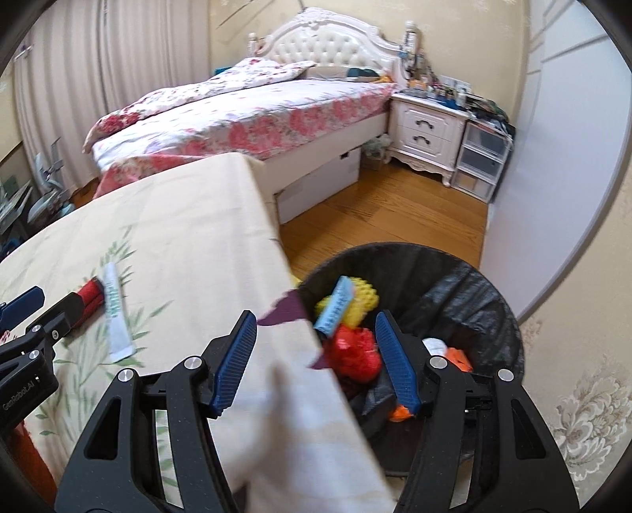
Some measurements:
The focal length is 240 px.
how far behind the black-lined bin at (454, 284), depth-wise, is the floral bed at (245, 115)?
40.8 centimetres
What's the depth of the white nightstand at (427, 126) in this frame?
134.9 centimetres
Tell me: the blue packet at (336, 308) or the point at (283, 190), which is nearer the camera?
The blue packet at (336, 308)
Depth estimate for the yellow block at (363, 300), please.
28.4 centimetres
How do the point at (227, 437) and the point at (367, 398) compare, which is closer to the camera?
The point at (227, 437)
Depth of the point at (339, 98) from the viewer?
100.1 centimetres
